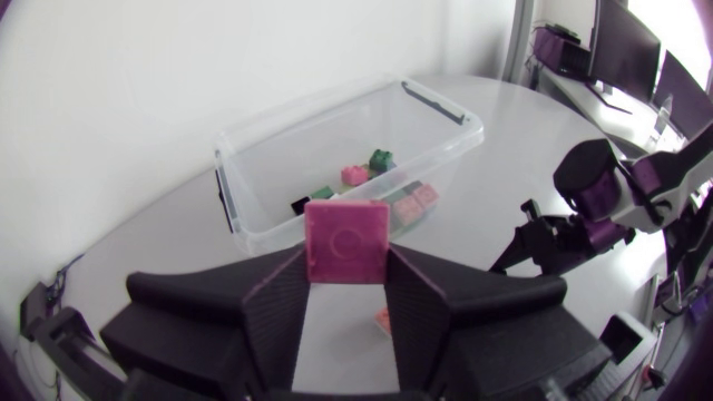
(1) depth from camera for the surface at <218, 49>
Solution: Estimated at 393 millimeters.
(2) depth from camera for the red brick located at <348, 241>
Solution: Estimated at 90 millimeters.
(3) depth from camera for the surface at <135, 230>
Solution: Estimated at 403 millimeters.
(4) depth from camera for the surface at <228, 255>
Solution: Estimated at 362 millimeters.
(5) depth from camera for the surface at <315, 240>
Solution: Estimated at 91 millimeters.
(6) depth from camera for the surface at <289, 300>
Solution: Estimated at 70 millimeters.
